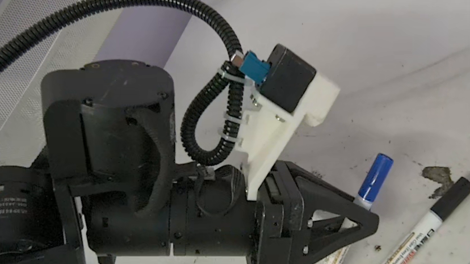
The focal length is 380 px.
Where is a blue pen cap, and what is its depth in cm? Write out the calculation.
Location: (381, 165)
Opposite edges: (364, 199), (386, 155)
Apparent size = sqrt((386 - 364)**2 + (199 - 155)**2) = 49 px
Actual size ~ 3.8 cm
Distance = focal length * actual size / apparent size = 380 * 3.8 / 49 = 29.5 cm
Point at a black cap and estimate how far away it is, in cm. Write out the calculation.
Location: (461, 189)
Opposite edges: (436, 215), (468, 180)
Apparent size = sqrt((468 - 436)**2 + (215 - 180)**2) = 47 px
Actual size ~ 3.5 cm
Distance = focal length * actual size / apparent size = 380 * 3.5 / 47 = 28.3 cm
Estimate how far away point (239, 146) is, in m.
0.249
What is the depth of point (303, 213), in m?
0.260
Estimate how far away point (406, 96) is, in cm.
36.3
